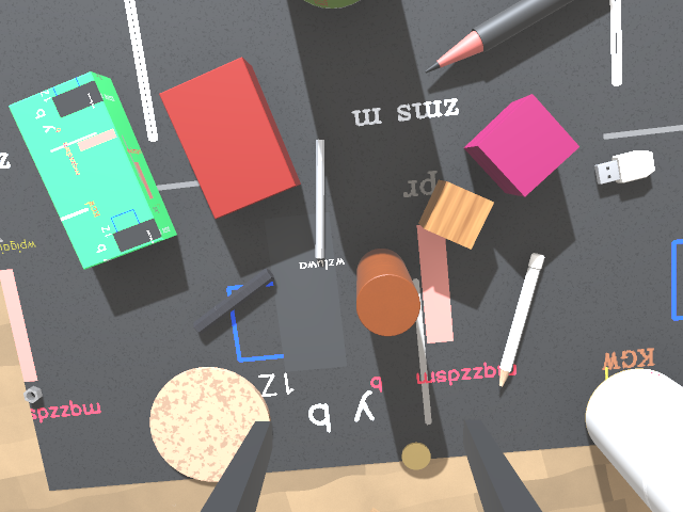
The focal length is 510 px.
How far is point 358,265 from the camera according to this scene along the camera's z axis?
0.339 metres

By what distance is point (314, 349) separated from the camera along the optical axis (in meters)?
0.350

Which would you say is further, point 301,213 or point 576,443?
point 576,443

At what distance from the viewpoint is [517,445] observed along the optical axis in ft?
1.173

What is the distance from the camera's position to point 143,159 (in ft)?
1.077

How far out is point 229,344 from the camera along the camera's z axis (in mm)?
352

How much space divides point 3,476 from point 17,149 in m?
0.237

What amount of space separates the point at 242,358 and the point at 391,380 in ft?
0.338

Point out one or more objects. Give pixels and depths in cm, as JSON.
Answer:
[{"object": "coin", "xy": [415, 456], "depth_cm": 35.9}, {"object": "pencil", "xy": [520, 316], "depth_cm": 33.4}, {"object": "coaster", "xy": [205, 420], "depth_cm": 35.8}, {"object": "block", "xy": [455, 213], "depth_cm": 30.1}, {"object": "cylinder", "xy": [385, 293], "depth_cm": 25.8}]

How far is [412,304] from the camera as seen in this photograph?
258 millimetres

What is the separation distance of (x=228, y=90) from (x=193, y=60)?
0.046 metres

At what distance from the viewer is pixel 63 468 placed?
37.3 cm

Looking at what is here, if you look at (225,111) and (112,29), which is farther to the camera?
(112,29)

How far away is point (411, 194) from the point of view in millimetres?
330

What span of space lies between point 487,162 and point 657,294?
0.493ft

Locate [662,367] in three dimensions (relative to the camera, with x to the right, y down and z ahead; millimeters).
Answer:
(215, 75, 344)

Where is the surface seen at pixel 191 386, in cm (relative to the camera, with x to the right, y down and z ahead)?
(-10.3, 9.0, 35.4)

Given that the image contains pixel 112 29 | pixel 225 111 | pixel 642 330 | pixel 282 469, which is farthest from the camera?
pixel 282 469
